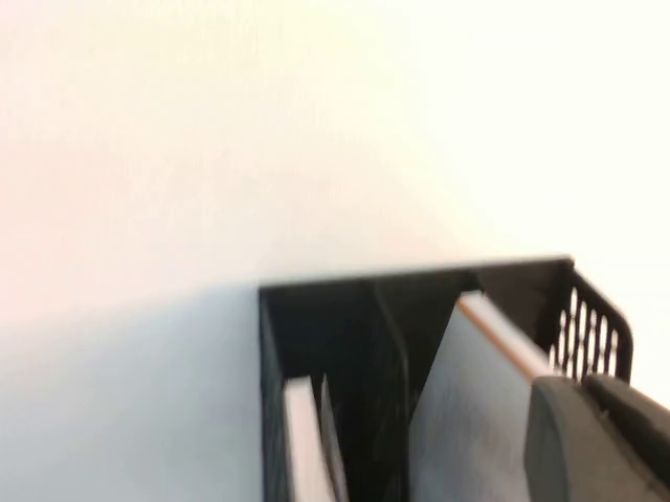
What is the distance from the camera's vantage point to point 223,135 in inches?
15.78

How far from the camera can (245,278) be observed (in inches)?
18.19

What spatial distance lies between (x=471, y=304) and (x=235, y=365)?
0.663 ft

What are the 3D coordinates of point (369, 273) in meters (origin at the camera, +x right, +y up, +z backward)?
(0.026, -0.015, -0.488)

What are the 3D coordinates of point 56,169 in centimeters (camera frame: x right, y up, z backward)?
(-17.2, 5.2, -38.9)

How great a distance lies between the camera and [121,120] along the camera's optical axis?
382 mm

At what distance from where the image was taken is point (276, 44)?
14.91 inches

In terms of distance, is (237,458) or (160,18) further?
(237,458)

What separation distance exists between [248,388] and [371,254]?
0.162 metres

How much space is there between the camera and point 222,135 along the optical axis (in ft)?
1.315

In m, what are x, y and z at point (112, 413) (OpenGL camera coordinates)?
(-0.183, -0.131, -0.517)

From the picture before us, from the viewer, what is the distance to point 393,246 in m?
0.475

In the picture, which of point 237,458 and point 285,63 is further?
point 237,458

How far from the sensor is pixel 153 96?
14.90 inches

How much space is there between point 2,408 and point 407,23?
0.414 m

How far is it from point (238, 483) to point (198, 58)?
1.337 ft

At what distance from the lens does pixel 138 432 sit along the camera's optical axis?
53.6cm

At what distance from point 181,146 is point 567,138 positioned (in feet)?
0.905

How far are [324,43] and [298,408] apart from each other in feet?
0.725

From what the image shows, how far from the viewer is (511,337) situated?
402 mm
